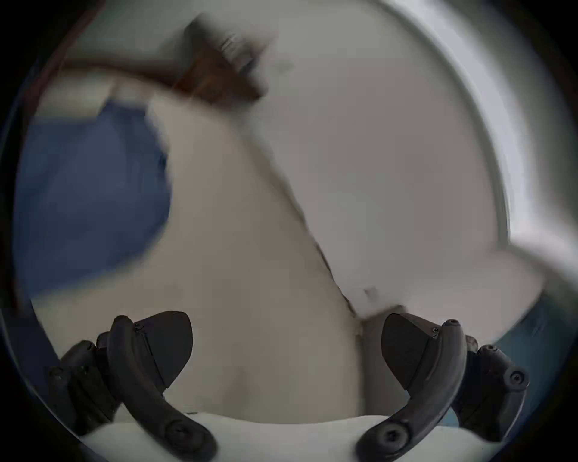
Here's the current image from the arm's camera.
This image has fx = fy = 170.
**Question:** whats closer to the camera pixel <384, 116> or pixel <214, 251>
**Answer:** pixel <214, 251>

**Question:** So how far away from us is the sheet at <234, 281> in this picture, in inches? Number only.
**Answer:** 19.7

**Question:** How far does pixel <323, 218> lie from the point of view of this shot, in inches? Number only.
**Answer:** 53.3

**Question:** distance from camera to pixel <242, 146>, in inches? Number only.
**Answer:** 38.7

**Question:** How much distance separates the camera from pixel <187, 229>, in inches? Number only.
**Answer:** 16.9

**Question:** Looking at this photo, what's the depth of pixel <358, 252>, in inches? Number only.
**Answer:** 53.2

